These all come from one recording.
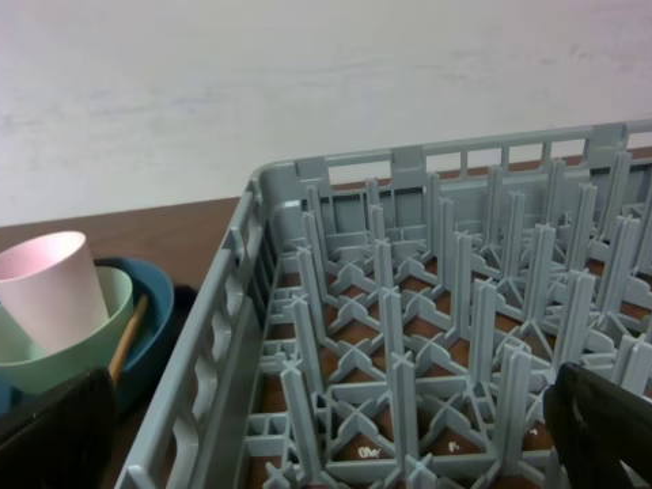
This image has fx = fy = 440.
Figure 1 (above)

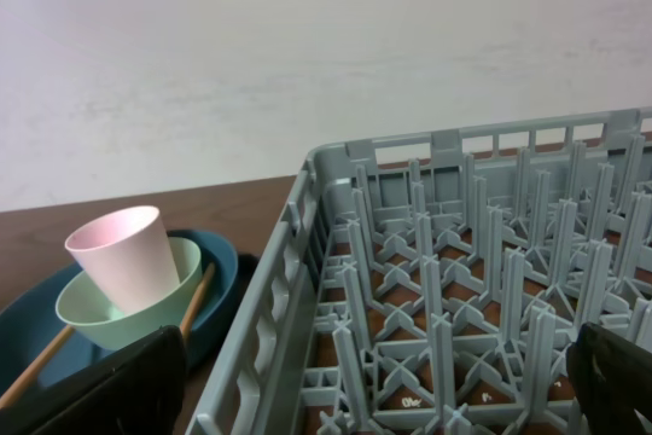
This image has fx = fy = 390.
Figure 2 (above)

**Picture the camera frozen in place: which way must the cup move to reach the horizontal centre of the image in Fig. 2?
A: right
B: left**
A

